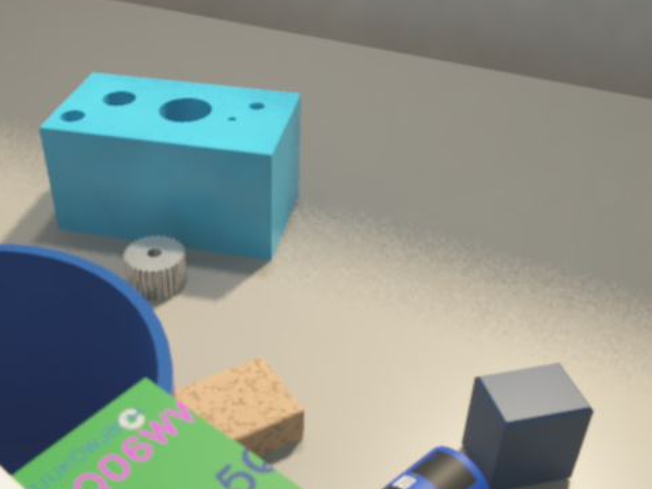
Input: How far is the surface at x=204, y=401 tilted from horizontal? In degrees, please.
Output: 0°
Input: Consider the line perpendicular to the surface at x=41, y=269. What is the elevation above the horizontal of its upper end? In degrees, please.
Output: 0°
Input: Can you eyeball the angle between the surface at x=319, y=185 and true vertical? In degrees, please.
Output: 90°
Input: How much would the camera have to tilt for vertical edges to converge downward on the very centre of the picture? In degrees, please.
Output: 54°
